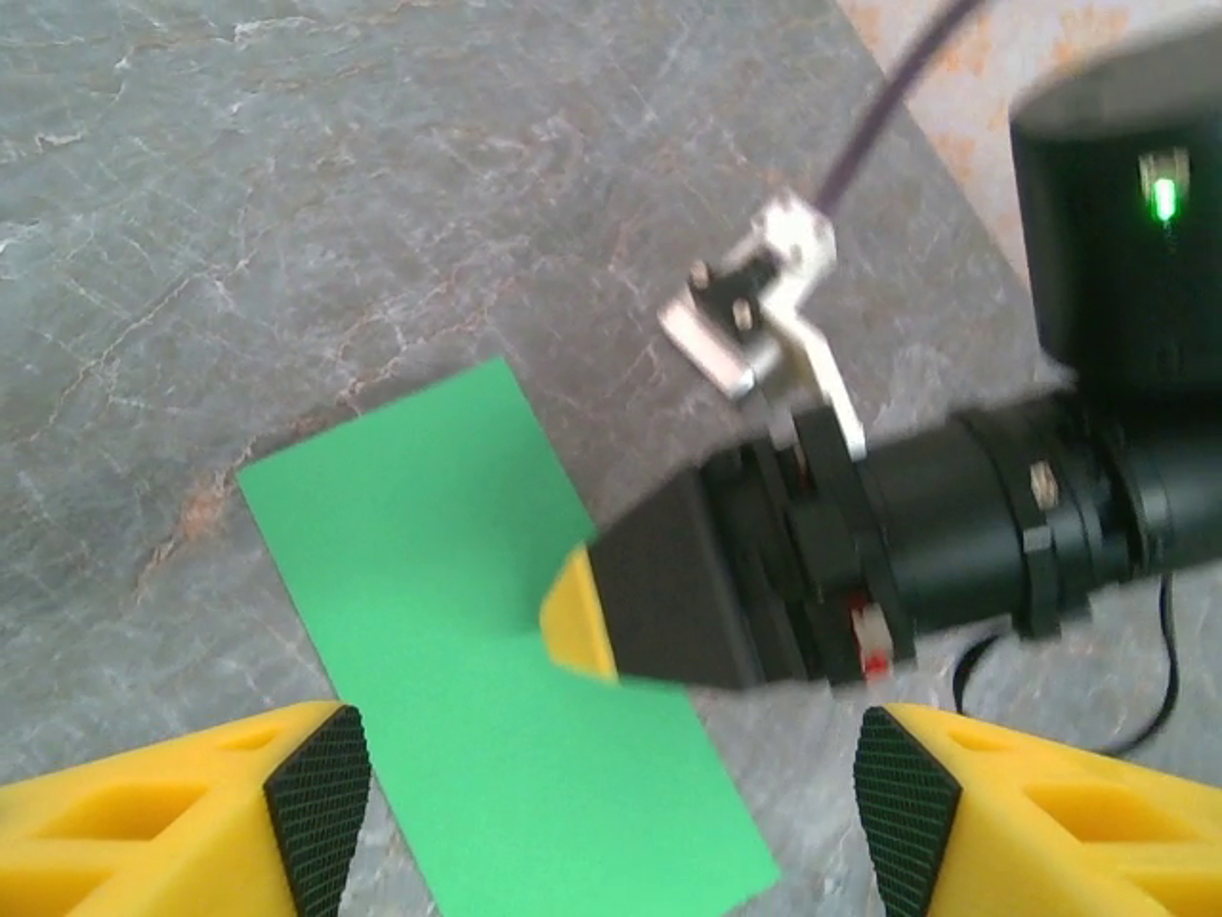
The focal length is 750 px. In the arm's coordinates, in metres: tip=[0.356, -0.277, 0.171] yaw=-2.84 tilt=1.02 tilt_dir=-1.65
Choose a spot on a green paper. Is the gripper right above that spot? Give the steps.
Green paper: pixel (548, 791)
Going straight down, the gripper lands at: (333, 792)
Offset right in the image ≈ 0.063 m
Offset up in the image ≈ 0.001 m
Image right, in the arm's axes = (cos(yaw), sin(yaw)) = (cos(-2.84), sin(-2.84)) = (-0.955, -0.297)
Image up, in the arm's axes = (-sin(yaw), cos(yaw)) = (0.297, -0.955)
Move = offset right × image right + offset up × image up = 0.063 × (-0.955, -0.297) + 0.001 × (0.297, -0.955) = (-0.060, -0.020) m
New position = tip + move = (0.356, -0.277) + (-0.060, -0.020) = (0.296, -0.297) m
Distance to move = √((-0.060)² + (-0.020)²) = 0.063 m
Lined up (within 0.02 m)? 0.063 ≥ 0.02, so no
